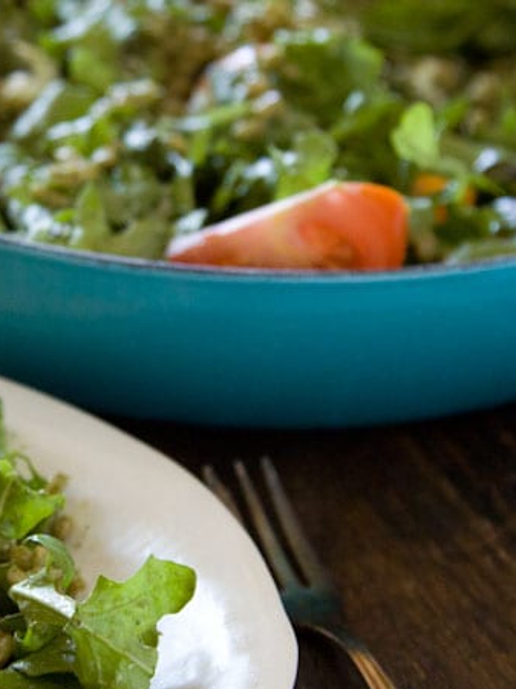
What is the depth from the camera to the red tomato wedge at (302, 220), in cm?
79.2
